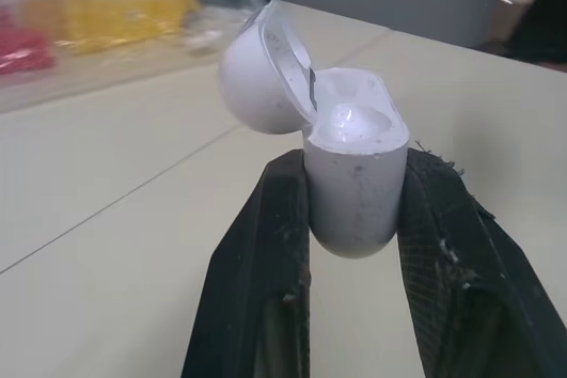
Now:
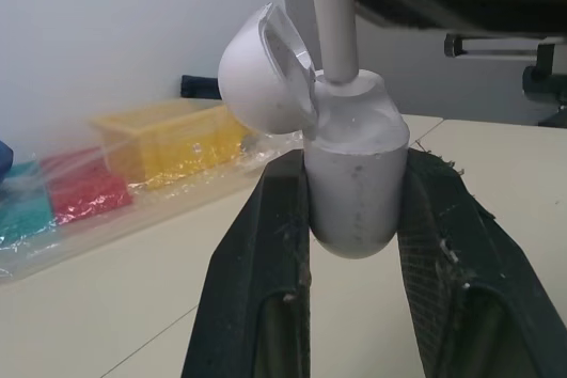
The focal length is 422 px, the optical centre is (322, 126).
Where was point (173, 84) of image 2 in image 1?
out of view
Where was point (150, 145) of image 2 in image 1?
[80, 0]
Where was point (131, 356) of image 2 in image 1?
[87, 223]
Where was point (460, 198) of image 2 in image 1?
on the gripper
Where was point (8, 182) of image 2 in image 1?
out of view
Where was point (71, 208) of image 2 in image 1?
out of view
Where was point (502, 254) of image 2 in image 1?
on the gripper
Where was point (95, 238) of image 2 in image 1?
[17, 97]
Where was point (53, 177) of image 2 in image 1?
out of view
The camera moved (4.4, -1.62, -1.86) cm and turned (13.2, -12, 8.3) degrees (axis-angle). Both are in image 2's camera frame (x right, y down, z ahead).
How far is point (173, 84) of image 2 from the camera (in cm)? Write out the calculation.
In image 1: out of view, so can't triangulate
Depth by eye ≈ 73.3 cm
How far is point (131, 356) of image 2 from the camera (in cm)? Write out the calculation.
In image 1: (87, 223)
Lens distortion: small
Corrected for the turn = (87, 223) rotated by (-13.2, 12, -8.3) degrees = (200, 347)
Shift in x = 200 − 131 = 69 px
Pixels from centre = 200 − 322 = -122 px
Depth = (focal length × move right − pixels from centre × move ahead) ÷ shift = (422 × 4.4 − (-122) × (-1.86)) ÷ 69 = (1856.8 − 226.92) ÷ 69 = 1629.88 ÷ 69 = 23.6 cm
